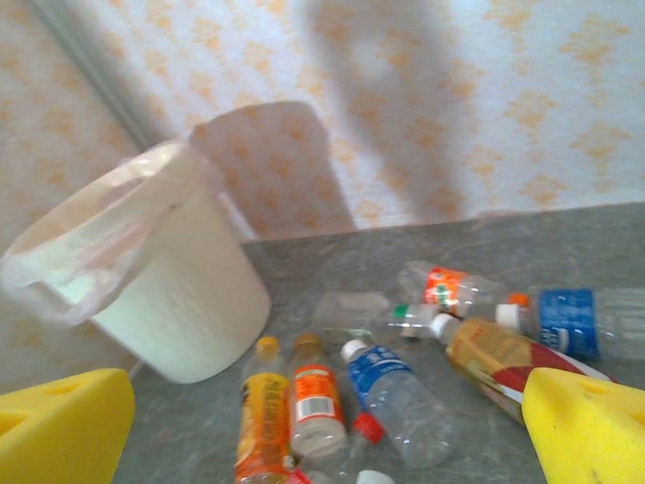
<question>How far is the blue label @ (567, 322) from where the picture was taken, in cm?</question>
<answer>36.5 centimetres, roughly.</answer>
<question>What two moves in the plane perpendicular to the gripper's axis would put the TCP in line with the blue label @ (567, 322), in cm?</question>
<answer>It's 22.5 centimetres to the right and 15.7 centimetres down.</answer>
